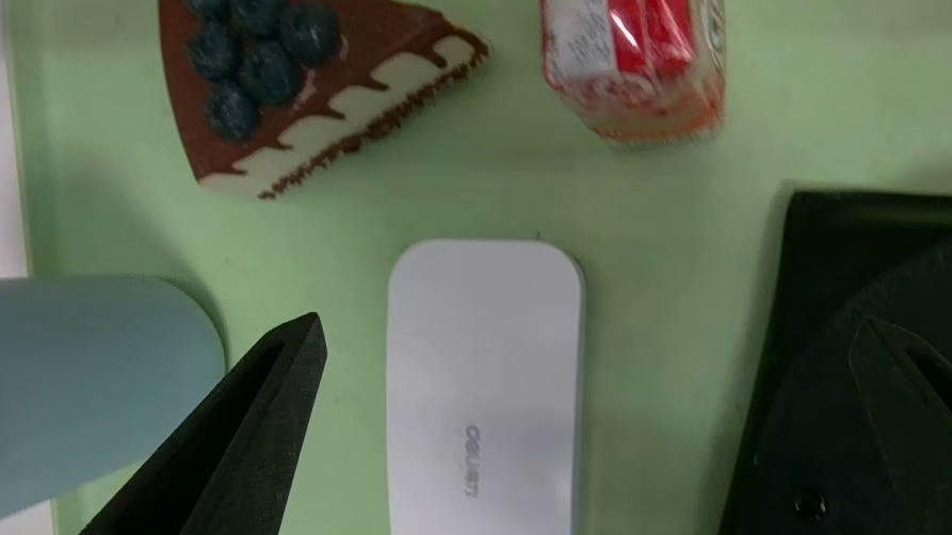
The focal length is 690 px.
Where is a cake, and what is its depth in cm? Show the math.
Location: (309, 63)
Edges: (168, 90), (439, 90)
Span in pixels = 439 - 168 = 271 px
Actual span ≈ 7.9 cm
Depth = focal length * actual span / span in pixels = 690 * 7.9 / 271 = 20.1 cm
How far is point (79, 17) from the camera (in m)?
0.256
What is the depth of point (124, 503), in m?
0.077
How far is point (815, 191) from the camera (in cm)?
19.6
